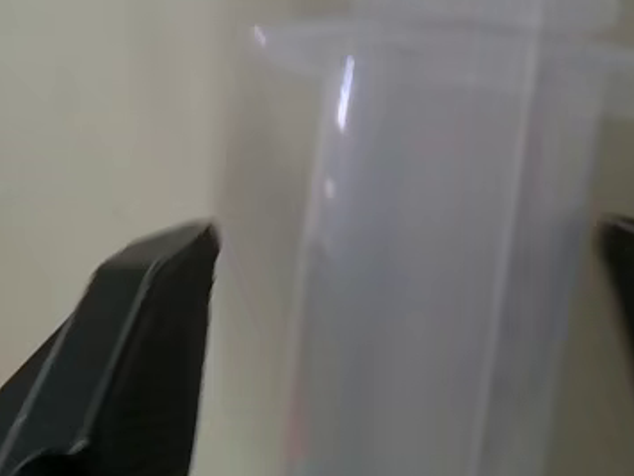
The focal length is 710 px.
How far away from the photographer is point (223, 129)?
0.398ft

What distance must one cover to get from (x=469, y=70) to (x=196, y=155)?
0.179ft

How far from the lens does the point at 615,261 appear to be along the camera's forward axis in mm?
84

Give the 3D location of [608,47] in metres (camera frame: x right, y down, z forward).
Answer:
(0.038, -0.025, 0.090)

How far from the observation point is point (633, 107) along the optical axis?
0.298ft

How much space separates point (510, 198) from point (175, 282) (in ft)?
0.139

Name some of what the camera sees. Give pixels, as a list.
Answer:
- barrel (431,234)

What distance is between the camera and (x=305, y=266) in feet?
0.330

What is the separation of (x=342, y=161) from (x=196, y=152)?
0.120 feet

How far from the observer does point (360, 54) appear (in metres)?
0.096

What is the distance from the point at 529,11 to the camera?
3.44 inches

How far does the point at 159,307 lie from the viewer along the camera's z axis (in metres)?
0.074

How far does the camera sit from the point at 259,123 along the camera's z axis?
0.387 ft

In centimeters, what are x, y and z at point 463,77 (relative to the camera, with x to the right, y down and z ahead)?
(1.9, -2.1, 8.8)

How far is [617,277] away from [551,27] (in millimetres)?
33
